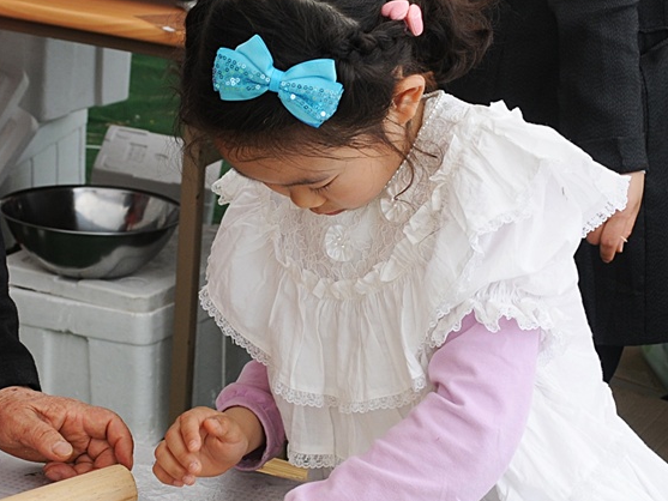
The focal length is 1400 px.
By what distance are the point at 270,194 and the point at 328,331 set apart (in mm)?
168

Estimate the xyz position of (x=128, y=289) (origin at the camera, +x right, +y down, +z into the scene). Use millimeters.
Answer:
(-411, 78, 2777)

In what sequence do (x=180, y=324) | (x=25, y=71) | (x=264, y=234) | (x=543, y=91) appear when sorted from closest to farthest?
(x=264, y=234) < (x=543, y=91) < (x=180, y=324) < (x=25, y=71)

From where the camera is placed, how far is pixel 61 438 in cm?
141

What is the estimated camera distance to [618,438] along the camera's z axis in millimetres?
1371

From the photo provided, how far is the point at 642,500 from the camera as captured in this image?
1.31 m

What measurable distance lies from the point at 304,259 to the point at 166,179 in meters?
2.27

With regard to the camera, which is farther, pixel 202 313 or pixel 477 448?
pixel 202 313

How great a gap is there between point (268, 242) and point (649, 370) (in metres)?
1.65

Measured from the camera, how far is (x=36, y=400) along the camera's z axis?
144 cm

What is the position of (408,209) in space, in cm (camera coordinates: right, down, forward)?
(7, -4, 130)

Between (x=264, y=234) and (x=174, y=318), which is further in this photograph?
(x=174, y=318)

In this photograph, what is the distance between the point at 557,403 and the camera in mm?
1314

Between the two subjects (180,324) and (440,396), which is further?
(180,324)

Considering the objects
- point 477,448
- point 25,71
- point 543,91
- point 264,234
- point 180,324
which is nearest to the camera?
point 477,448

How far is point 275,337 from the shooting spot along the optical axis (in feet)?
4.54

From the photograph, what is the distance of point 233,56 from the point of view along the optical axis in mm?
1137

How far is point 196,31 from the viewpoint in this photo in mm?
1241

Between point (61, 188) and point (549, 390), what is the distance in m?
2.01

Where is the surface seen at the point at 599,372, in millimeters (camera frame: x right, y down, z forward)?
(261, 120, 1397)

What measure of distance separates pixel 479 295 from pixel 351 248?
180 millimetres

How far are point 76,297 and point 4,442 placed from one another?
1.40m

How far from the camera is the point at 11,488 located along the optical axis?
55.5 inches
